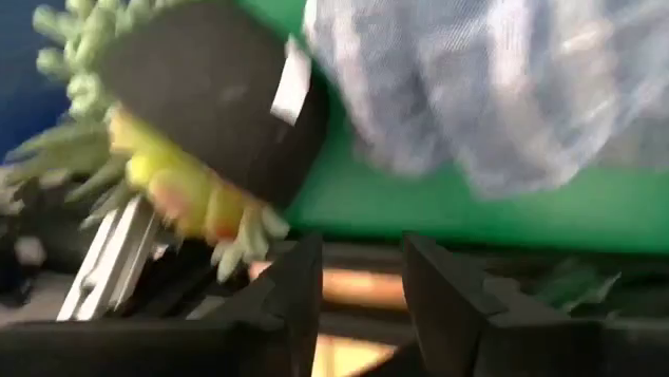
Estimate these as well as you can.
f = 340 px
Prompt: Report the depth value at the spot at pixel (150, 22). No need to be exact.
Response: 123 millimeters

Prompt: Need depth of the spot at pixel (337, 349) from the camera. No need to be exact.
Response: 235 millimeters

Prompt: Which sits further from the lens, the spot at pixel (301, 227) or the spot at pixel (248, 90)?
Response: The spot at pixel (301, 227)

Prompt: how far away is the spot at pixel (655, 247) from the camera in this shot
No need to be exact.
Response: 170 millimeters

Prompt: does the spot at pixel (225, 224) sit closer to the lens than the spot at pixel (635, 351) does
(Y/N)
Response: N

